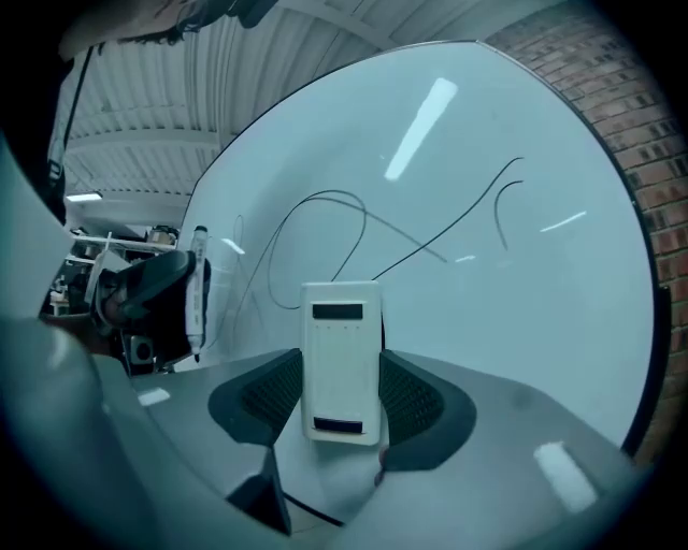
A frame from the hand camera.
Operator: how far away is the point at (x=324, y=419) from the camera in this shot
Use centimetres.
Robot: It's roughly 8.4 centimetres from the lens.
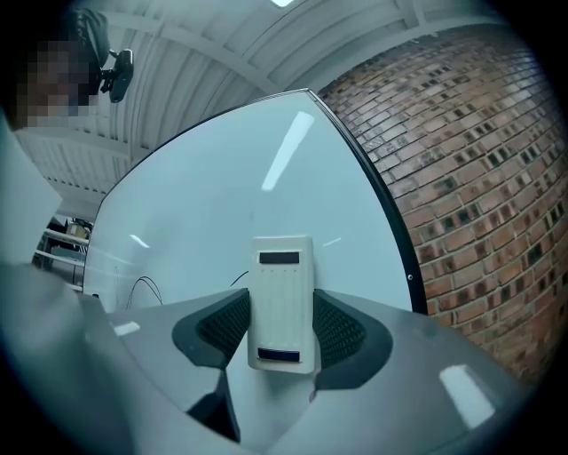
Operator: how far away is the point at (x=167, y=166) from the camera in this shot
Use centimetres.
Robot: It's roughly 25.0 centimetres from the lens.
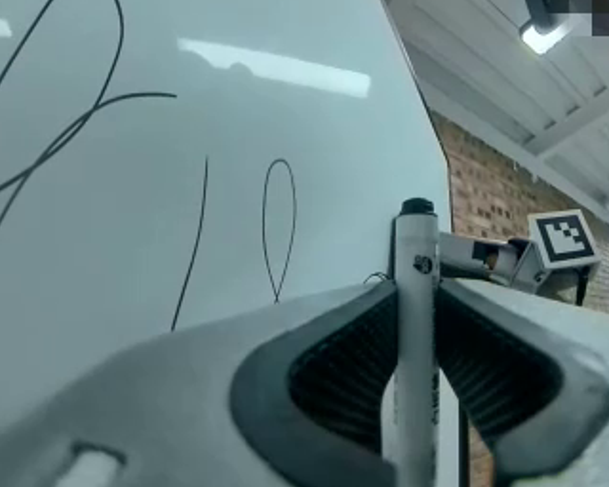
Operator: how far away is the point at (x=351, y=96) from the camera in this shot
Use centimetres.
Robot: It's roughly 25.9 centimetres from the lens.
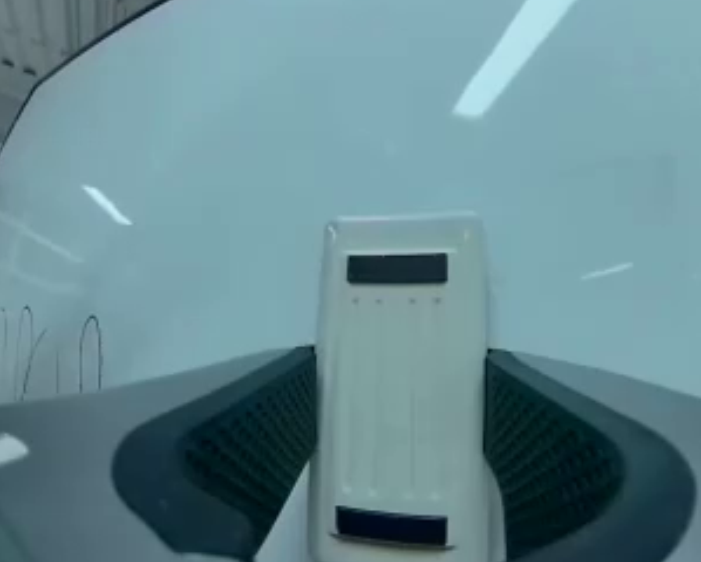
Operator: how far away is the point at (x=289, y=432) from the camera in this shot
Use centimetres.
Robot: It's roughly 9.5 centimetres from the lens.
